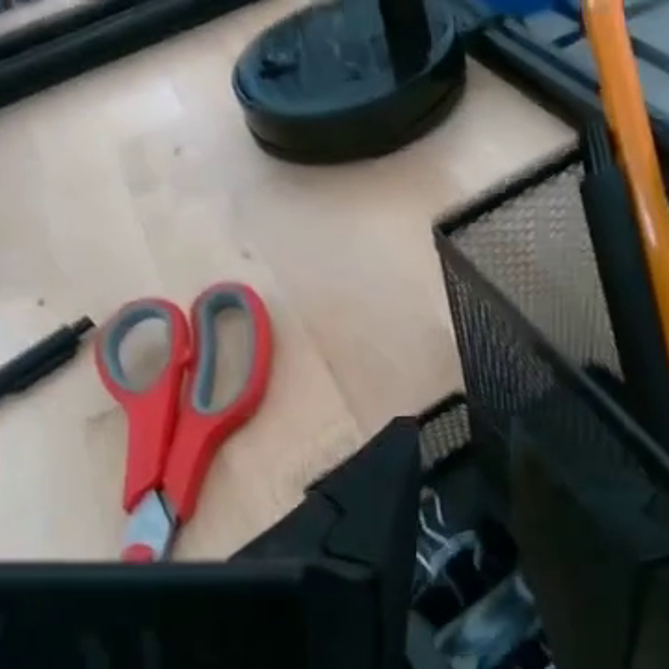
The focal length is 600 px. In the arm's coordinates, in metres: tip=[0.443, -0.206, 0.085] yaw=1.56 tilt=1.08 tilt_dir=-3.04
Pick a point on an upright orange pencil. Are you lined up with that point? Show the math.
Upright orange pencil: at (653, 262)
Spot straight below the gripper: (491, 565)
Error right in the image ~ 0.043 m
Error up in the image ~ 0.036 m
Image right, in the arm's axes = (cos(yaw), sin(yaw)) = (cos(1.56), sin(1.56)) = (0.011, 1.000)
Image up, in the arm's axes = (-sin(yaw), cos(yaw)) = (-1.000, 0.011)
Move = error right * image right + error up * image up = 0.043 * (0.011, 1.000) + 0.036 * (-1.000, 0.011) = (-0.036, 0.043) m
Goal = tip + move = (0.443, -0.206) + (-0.036, 0.043) = (0.407, -0.163) m
Length of the move = sqrt((-0.036)**2 + 0.043**2) = 0.056 m
Lined up (within 0.02 m)? 0.056 >= 0.02, so no
